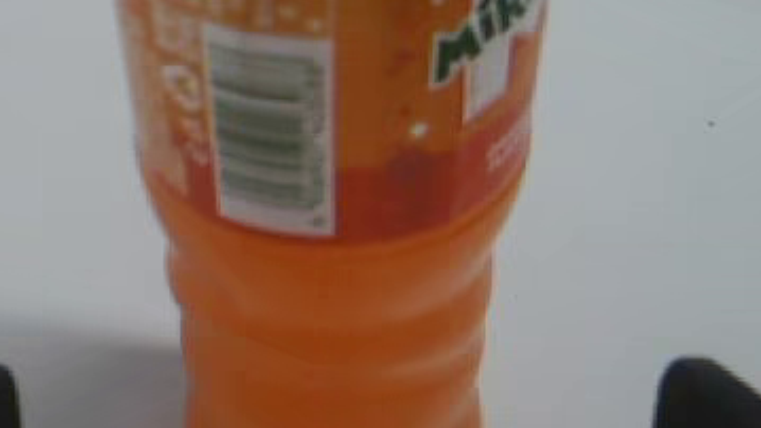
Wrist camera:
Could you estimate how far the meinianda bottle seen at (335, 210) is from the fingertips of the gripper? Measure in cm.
2.6
